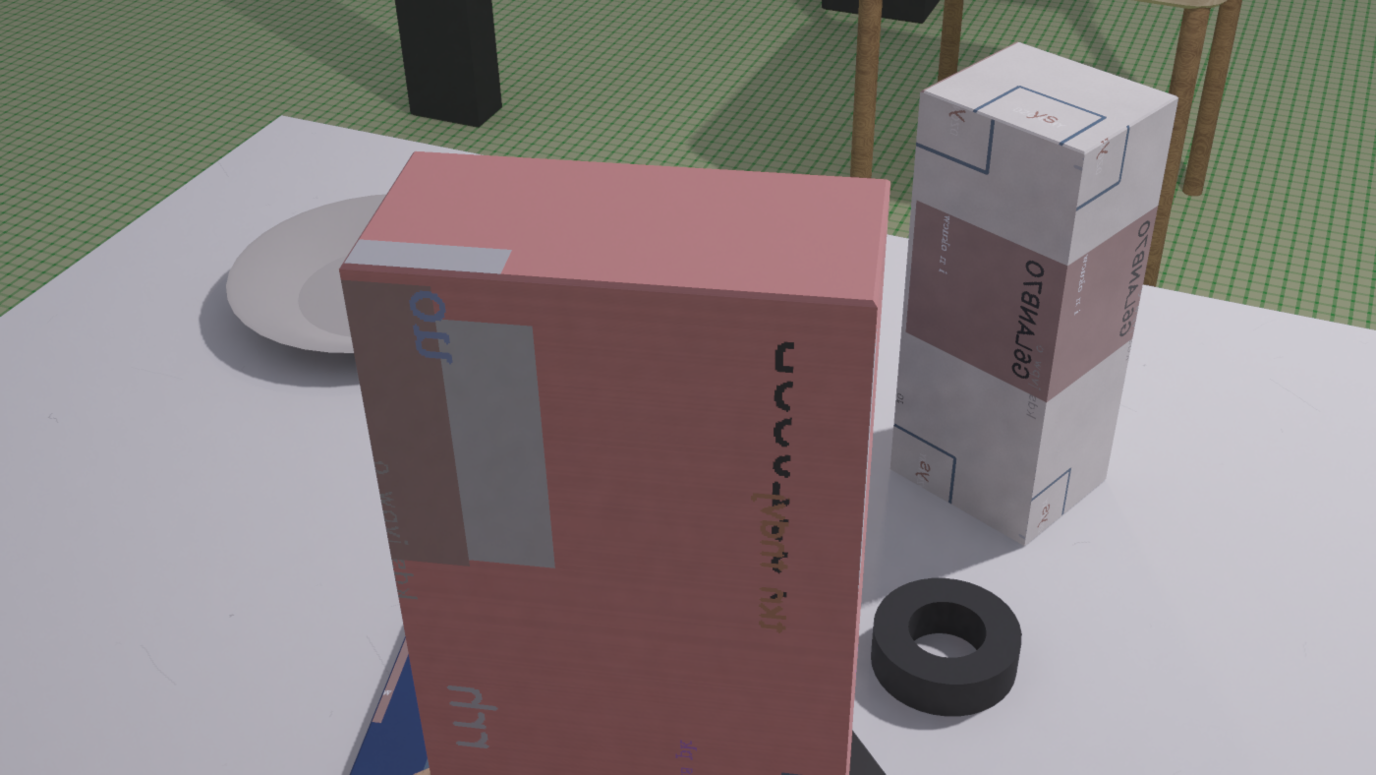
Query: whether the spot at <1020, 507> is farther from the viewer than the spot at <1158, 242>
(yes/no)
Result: No
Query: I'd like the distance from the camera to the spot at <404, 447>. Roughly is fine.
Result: 0.27 meters
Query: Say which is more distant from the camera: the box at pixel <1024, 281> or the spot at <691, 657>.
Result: The box at pixel <1024, 281>
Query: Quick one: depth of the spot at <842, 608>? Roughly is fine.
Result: 0.28 meters
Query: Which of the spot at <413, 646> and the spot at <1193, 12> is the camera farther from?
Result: The spot at <1193, 12>
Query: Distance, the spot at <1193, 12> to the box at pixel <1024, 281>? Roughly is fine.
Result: 1.19 meters
